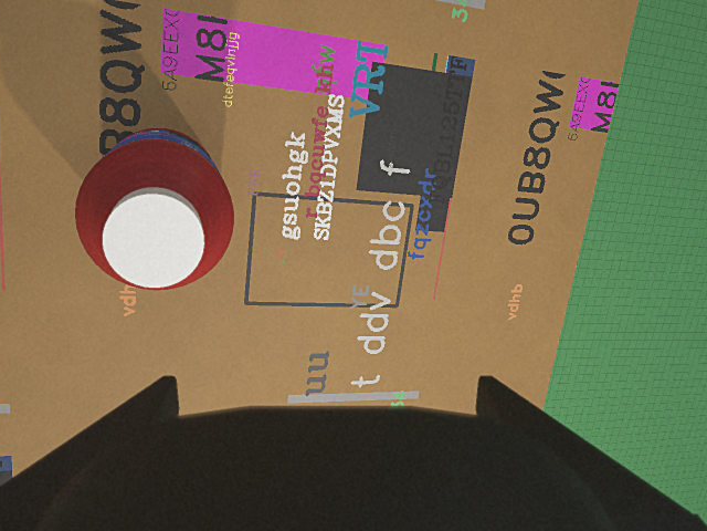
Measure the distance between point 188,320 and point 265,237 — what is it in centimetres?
6.1

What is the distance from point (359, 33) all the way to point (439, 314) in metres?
0.167

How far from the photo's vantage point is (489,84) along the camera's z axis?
315 millimetres

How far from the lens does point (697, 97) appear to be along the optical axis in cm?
109.9

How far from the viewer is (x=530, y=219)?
348mm

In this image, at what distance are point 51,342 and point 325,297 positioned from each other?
0.144m

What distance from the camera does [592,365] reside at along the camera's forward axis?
1.217m

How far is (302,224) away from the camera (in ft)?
1.005

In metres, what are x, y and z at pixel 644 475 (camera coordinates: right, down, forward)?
(0.695, 0.500, 1.364)

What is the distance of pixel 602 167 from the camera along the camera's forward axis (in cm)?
108.1

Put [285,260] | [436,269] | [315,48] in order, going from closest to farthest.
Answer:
[315,48] → [285,260] → [436,269]

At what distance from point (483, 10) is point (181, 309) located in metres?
0.226

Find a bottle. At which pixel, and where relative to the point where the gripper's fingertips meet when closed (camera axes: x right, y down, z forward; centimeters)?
(155, 211), offset (-5.5, -4.4, 5.1)

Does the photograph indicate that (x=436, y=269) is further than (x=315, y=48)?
Yes

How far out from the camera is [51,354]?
287 mm

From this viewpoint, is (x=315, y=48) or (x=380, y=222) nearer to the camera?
(x=315, y=48)

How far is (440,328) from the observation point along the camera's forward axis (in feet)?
1.152

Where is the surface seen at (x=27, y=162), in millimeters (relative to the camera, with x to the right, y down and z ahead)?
(-151, -48, 260)
